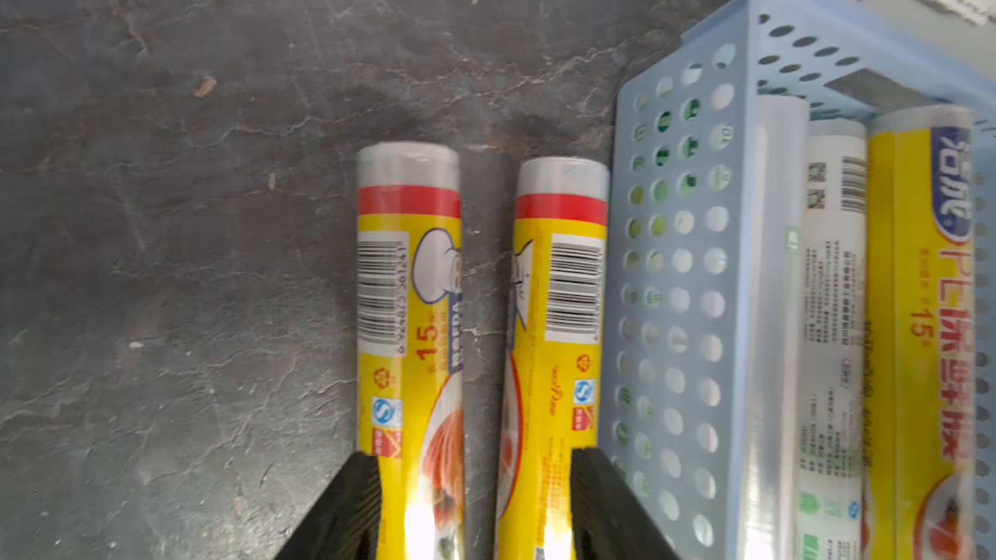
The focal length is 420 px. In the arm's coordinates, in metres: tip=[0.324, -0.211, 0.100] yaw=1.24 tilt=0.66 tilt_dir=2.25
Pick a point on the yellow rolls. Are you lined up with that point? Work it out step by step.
Yellow rolls: pixel (422, 371)
Going straight down, the gripper lands at: (410, 411)
Offset right in the picture: about 0.004 m
Offset up in the picture: about 0.012 m
Picture right, in the arm's axes = (cos(yaw), sin(yaw)) = (cos(1.24), sin(1.24)) = (0.325, 0.946)
Picture up, in the arm's axes = (-sin(yaw), cos(yaw)) = (-0.946, 0.325)
Move = offset right * picture right + offset up * picture up = 0.004 * (0.325, 0.946) + 0.012 * (-0.946, 0.325) = (-0.010, 0.008) m
Target = tip + move = (0.324, -0.211) + (-0.010, 0.008) = (0.314, -0.203) m
Distance to move = sqrt((-0.010)^2 + 0.008^2) = 0.013 m
Lined up (within 0.02 m)? 0.013 < 0.02, so yes
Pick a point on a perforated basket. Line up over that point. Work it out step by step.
Perforated basket: pixel (678, 291)
Going straight down, the gripper lands at: (410, 411)
Offset right in the picture: about 0.104 m
Offset up in the picture: about 0.037 m
Picture right, in the arm's axes = (cos(yaw), sin(yaw)) = (cos(1.24), sin(1.24)) = (0.325, 0.946)
Picture up, in the arm's axes = (-sin(yaw), cos(yaw)) = (-0.946, 0.325)
Move = offset right * picture right + offset up * picture up = 0.104 * (0.325, 0.946) + 0.037 * (-0.946, 0.325) = (-0.001, 0.110) m
Target = tip + move = (0.324, -0.211) + (-0.001, 0.110) = (0.323, -0.101) m
Distance to move = sqrt((-0.001)^2 + 0.110^2) = 0.110 m
Lined up before the move (within 0.02 m)? 0.110 >= 0.02, so no
